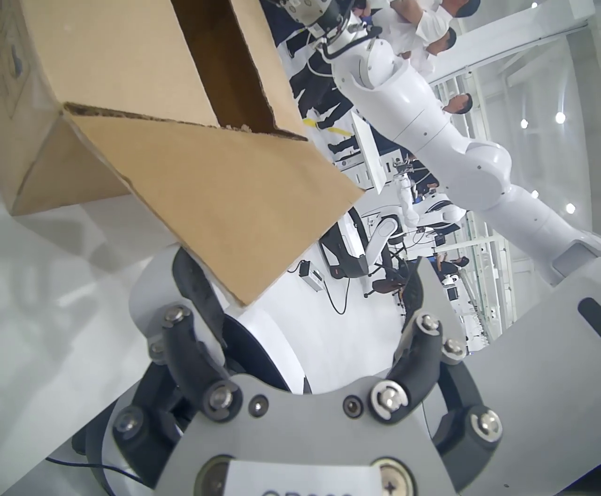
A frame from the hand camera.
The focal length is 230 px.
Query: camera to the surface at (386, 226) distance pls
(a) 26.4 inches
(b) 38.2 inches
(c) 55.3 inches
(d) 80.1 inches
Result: d
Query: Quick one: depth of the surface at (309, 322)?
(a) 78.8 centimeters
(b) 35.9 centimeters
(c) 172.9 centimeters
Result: c
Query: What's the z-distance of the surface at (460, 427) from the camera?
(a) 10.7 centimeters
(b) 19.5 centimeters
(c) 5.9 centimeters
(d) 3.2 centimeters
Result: c
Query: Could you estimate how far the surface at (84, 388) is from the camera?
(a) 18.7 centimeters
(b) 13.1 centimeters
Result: a
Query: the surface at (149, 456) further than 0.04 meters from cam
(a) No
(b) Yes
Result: b
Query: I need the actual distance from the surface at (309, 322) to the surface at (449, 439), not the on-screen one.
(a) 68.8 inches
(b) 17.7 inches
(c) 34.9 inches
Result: a
